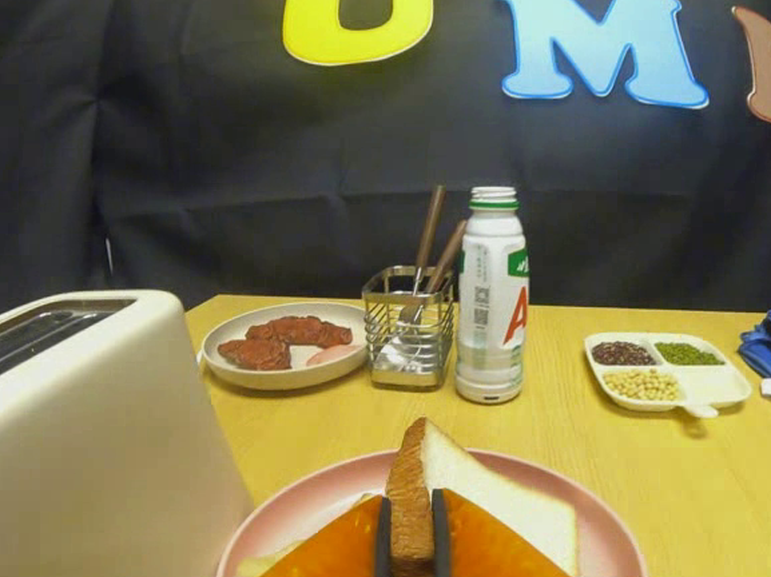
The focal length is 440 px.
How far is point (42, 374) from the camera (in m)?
0.106
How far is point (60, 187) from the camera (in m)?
0.679
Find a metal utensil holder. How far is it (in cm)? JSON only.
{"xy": [412, 319], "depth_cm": 39.8}
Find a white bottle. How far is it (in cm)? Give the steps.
Position in the image: (495, 246)
Edge pixels: (458, 293), (529, 296)
Apparent span = √((529 - 458)² + (296 - 293)²) = 71 px
Real span ≈ 5.7 cm
Distance from the camera = focal length × real span / apparent span = 440 × 5.7 / 71 = 35.3 cm
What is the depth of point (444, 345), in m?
0.410
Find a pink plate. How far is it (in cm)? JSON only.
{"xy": [317, 497], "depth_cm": 24.5}
